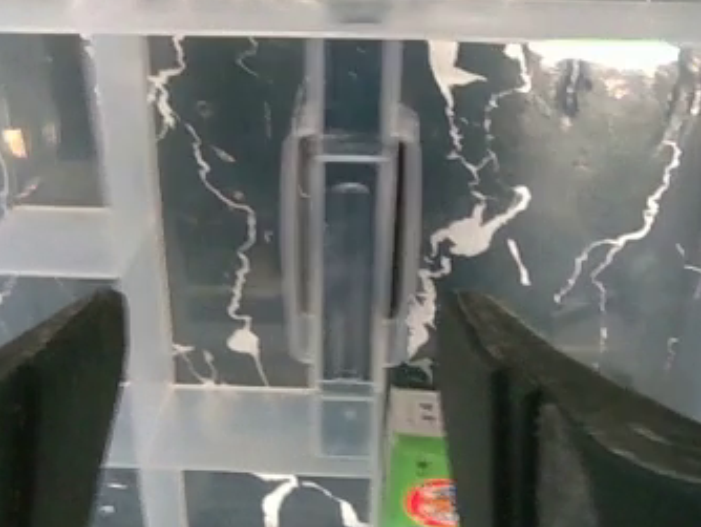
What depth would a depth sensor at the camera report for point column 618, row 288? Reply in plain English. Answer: Point column 618, row 288 sits 17.8 centimeters from the camera.
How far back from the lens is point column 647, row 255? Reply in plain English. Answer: Point column 647, row 255 is at a depth of 17.4 centimeters.
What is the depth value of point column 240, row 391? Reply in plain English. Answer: In this image, the depth of point column 240, row 391 is roughly 19.5 centimeters.
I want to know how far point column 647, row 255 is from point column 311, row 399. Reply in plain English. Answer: The distance of point column 647, row 255 from point column 311, row 399 is about 8.1 centimeters.
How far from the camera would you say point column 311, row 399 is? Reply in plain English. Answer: Point column 311, row 399 is at a depth of 19.4 centimeters.
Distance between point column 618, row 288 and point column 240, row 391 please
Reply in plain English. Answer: Point column 618, row 288 and point column 240, row 391 are 8.8 centimeters apart.
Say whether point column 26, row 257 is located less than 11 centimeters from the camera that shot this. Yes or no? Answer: No.
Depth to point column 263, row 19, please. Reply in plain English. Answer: Point column 263, row 19 sits 14.9 centimeters from the camera.
